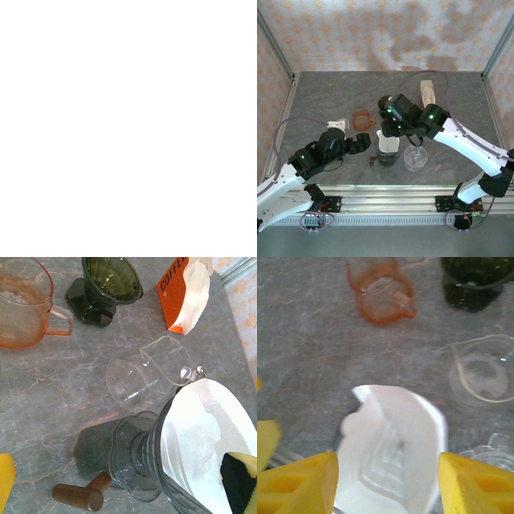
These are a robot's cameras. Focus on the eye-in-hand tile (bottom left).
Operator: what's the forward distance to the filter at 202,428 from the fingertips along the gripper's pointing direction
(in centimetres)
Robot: About 6.1 centimetres, forward only.
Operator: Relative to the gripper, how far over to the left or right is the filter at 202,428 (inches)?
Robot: Roughly 2.6 inches right for the filter at 202,428.
